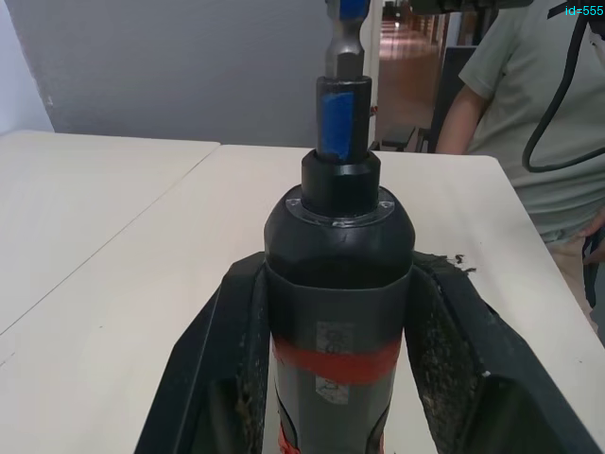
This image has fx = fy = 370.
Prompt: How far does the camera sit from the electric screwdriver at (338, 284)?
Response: Roughly 7.3 cm

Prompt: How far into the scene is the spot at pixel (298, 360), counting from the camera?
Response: Roughly 8.4 cm

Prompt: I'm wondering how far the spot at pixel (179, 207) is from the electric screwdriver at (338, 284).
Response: Roughly 35.3 cm

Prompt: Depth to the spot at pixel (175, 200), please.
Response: Roughly 40.9 cm

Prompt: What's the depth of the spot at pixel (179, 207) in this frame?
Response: Roughly 39.5 cm

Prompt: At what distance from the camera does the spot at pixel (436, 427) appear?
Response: Roughly 7.4 cm

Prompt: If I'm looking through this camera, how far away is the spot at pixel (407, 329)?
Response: Roughly 8.6 cm

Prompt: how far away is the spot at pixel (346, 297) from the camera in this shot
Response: Roughly 7.3 cm

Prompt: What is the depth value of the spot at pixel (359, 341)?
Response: Roughly 7.8 cm

